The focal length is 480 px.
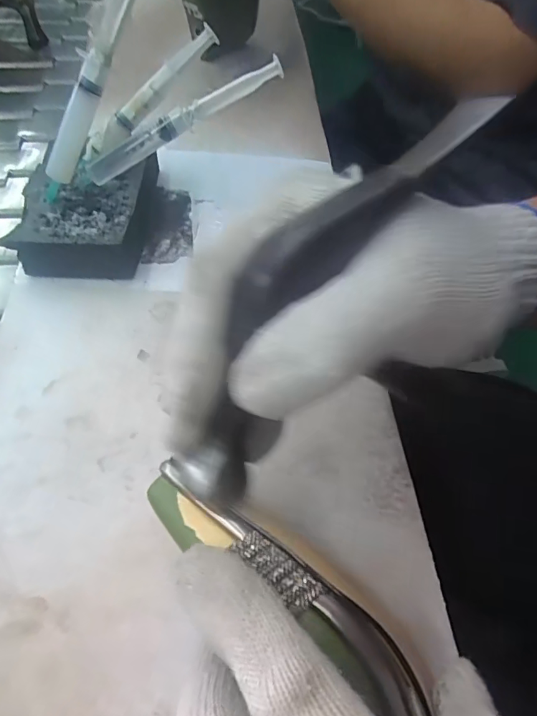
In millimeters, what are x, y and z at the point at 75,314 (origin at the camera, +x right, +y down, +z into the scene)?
(-129, -29, 321)

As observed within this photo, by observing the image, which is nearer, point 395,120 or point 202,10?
point 202,10

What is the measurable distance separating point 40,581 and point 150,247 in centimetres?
23.4

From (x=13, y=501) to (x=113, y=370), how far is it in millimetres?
89

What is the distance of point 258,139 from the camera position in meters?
0.460

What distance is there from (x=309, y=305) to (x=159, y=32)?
0.794m

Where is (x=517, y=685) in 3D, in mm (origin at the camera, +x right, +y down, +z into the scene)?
(175, 230, 338)

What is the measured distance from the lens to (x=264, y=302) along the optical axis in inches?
6.49

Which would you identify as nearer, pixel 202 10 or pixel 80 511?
pixel 80 511

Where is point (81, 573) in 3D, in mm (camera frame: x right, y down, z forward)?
(-91, 105, 233)

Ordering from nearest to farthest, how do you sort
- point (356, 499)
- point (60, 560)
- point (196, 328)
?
1. point (196, 328)
2. point (60, 560)
3. point (356, 499)

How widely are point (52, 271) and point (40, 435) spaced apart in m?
0.127

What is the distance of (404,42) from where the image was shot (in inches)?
19.47

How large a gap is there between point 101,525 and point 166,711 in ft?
0.288

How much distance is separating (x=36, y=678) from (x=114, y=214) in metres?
0.272

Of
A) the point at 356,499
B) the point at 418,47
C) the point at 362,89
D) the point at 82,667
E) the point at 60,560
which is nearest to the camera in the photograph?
the point at 82,667

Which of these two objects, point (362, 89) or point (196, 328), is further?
point (362, 89)

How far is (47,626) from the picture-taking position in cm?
22.1

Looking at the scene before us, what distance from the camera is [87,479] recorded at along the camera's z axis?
0.261 meters

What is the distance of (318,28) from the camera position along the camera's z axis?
24.51 inches

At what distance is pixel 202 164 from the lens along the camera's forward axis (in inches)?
16.90

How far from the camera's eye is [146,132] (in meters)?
0.339

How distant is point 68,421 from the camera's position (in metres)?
0.277
